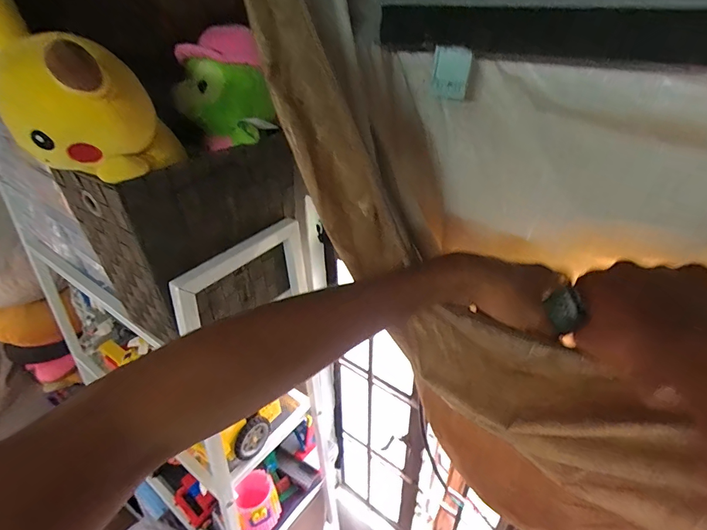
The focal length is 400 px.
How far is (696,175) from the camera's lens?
0.380 metres

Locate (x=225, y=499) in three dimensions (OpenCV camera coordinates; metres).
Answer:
(-0.228, 0.417, 0.716)

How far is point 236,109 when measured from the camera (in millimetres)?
509

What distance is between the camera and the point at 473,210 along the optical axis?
489mm

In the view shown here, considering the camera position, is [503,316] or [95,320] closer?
[503,316]

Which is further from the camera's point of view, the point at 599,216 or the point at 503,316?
the point at 599,216

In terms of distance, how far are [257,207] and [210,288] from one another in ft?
0.427

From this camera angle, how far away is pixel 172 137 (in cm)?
46.4

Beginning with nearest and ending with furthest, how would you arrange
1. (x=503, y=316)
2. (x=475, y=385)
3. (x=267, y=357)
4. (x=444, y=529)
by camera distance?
(x=267, y=357) < (x=503, y=316) < (x=475, y=385) < (x=444, y=529)

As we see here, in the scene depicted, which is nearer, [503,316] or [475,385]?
[503,316]

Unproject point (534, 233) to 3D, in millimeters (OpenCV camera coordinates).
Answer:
(213, -38, 474)

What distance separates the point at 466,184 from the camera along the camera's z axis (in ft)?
1.575

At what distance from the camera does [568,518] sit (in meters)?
0.407

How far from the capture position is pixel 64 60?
0.313 meters

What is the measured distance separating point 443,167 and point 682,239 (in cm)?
24.8

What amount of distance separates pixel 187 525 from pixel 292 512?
0.829 feet

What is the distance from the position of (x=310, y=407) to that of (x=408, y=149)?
59.7 centimetres

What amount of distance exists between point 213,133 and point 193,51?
0.316 feet

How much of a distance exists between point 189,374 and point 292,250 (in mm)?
418

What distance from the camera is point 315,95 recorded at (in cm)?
35.9

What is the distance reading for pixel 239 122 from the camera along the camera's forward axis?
1.656ft

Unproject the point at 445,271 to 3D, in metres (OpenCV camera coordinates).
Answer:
(0.071, 0.005, 0.311)

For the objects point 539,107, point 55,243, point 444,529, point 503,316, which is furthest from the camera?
point 444,529
